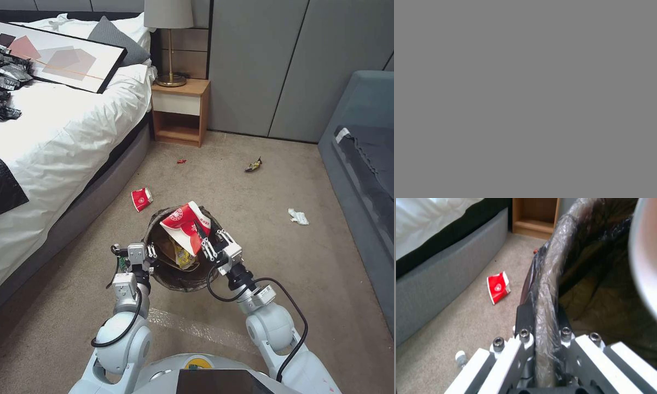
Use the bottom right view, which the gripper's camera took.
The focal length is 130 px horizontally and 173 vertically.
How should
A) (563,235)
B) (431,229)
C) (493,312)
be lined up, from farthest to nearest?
(493,312), (431,229), (563,235)

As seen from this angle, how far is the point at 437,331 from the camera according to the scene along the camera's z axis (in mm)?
500

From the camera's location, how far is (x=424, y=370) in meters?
0.411

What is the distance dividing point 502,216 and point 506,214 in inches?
3.25

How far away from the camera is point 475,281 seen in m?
0.709

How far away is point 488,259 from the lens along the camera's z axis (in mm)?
815

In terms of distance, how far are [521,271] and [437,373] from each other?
0.557 meters

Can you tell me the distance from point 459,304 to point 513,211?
2.794ft

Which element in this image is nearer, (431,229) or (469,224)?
(431,229)

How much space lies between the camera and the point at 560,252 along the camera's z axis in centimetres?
12.3

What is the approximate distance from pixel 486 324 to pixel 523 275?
0.336 meters

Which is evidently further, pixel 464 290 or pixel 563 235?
pixel 464 290

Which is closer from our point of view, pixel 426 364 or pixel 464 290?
pixel 426 364

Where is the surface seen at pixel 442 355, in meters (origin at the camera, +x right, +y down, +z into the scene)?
(-0.283, 0.149, 0.445)

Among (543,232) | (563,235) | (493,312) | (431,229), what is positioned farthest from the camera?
(543,232)

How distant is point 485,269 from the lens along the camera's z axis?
0.788 meters

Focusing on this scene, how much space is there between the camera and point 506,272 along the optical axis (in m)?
0.787

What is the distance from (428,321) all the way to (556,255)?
23.14 inches

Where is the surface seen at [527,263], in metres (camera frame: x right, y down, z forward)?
(0.004, -0.162, 0.869)

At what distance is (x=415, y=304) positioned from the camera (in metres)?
0.455

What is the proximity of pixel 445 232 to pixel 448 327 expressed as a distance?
0.908ft

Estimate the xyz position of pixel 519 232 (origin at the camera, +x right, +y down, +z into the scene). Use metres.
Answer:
(-0.057, -0.447, 1.224)

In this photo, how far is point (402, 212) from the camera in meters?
0.326
